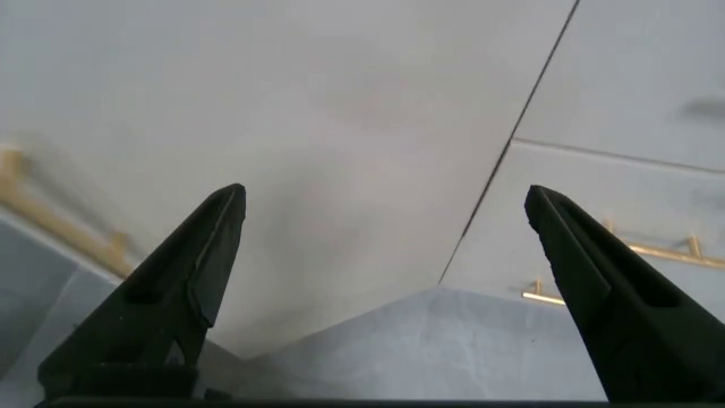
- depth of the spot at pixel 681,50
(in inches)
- 10.9 inches
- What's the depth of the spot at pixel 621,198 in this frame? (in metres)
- 0.446 metres
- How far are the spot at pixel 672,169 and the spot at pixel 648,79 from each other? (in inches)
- 5.7 inches
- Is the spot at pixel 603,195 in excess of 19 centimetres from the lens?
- yep
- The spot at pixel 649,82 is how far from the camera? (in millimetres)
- 304 millimetres
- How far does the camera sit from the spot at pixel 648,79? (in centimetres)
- 30.4 centimetres
